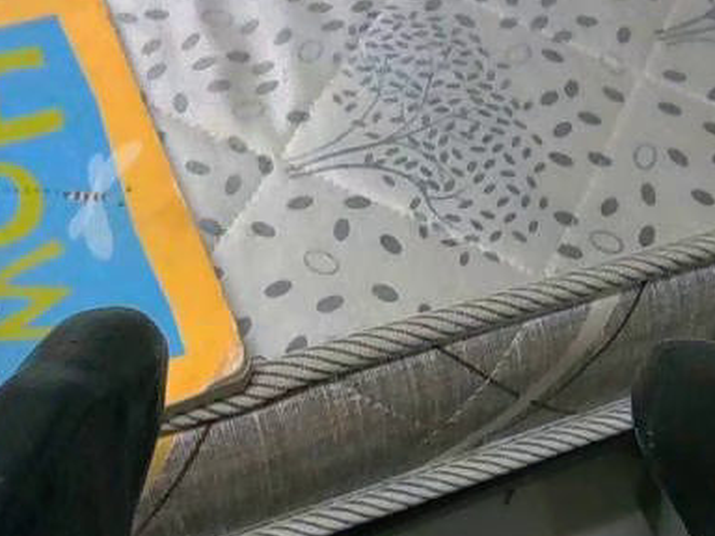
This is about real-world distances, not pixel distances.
Length of the straight line joining the spot at (x=712, y=84) and the spot at (x=563, y=159)? Round it. The distance is about 8 cm.
Length of the straight line joining the spot at (x=362, y=451) and the spot at (x=663, y=270)? Round it. The distance is about 12 cm.
Length of the straight line joining the spot at (x=516, y=309) and the spot at (x=146, y=108)? Round it. The distance is about 15 cm.
From the camera, how far is the spot at (x=712, y=84)? Round it. Somewhere near 30 cm.
what depth is the spot at (x=146, y=108) at
Round it. That's 27 cm.
How far does the camera sit from the spot at (x=563, y=159)? Round it. It's about 28 cm away.
Is the spot at (x=237, y=28) less than 60 cm away from where the picture was taken? Yes
